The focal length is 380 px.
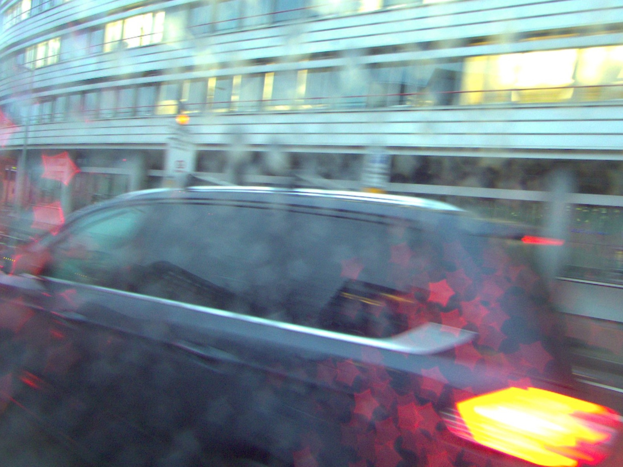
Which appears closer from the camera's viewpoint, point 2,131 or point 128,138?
point 128,138

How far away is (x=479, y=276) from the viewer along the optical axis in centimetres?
127

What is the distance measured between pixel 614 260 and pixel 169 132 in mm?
14662

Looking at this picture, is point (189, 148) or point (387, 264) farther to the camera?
point (189, 148)

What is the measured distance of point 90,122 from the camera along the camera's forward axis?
20131 mm

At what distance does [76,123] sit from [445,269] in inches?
938

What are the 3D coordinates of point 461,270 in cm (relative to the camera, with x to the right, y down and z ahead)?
(51, 12, 130)

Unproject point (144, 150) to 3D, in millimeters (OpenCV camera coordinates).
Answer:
(-5920, -2841, 13769)

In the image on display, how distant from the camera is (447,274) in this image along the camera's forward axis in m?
1.31

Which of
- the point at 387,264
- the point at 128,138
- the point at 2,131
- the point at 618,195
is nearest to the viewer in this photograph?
the point at 387,264

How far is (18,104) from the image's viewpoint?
29.5 metres

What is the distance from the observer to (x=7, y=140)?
2913 centimetres

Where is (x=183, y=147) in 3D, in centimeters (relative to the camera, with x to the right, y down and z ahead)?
(-471, -306, 1436)

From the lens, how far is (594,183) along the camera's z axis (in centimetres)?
1136

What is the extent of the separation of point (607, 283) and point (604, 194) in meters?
2.52

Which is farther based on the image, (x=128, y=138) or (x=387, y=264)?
(x=128, y=138)

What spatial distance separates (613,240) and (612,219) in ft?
2.09

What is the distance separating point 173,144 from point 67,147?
1130 centimetres

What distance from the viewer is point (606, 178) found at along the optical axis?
1124 cm

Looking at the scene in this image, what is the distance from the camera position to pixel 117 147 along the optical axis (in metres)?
13.3

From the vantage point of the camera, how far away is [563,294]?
1158 millimetres

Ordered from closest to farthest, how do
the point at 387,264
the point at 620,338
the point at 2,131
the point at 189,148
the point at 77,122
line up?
the point at 387,264, the point at 620,338, the point at 189,148, the point at 77,122, the point at 2,131

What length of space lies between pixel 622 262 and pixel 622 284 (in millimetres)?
648
